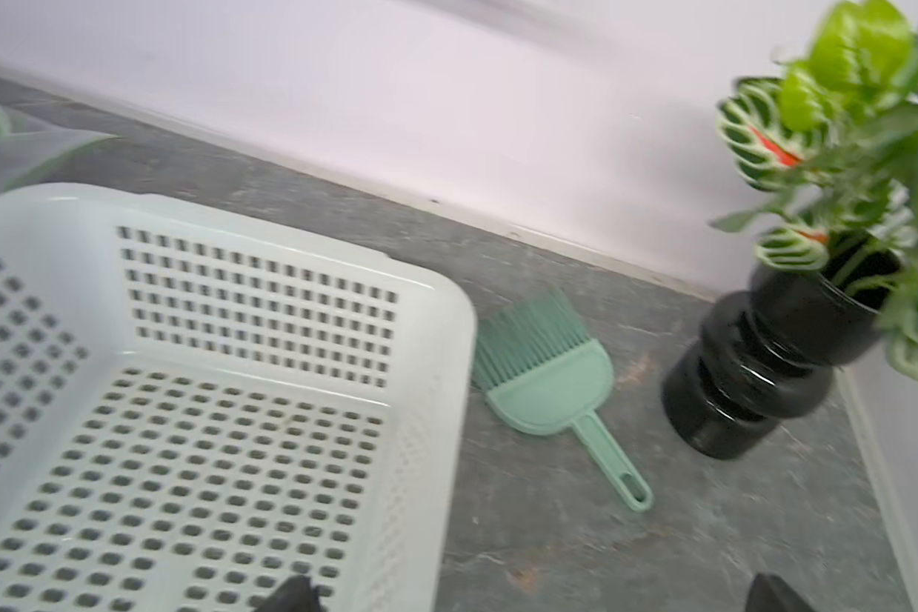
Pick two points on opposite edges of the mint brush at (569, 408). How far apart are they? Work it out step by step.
Real size: about 19.4 cm
Edges: (498, 312), (643, 509)
Size in the image = sqrt((643 - 498)^2 + (509 - 312)^2) = 245 px
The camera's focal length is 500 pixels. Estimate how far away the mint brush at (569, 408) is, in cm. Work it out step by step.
Distance from the camera = focal length * real size / size in the image = 500 * 19.4 / 245 = 39.6 cm
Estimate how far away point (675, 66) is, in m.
0.415
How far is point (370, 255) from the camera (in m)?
0.313
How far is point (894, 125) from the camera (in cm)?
22.6
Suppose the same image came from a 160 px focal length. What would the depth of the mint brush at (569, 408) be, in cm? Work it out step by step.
Distance from the camera = focal length * real size / size in the image = 160 * 19.4 / 245 = 12.7 cm
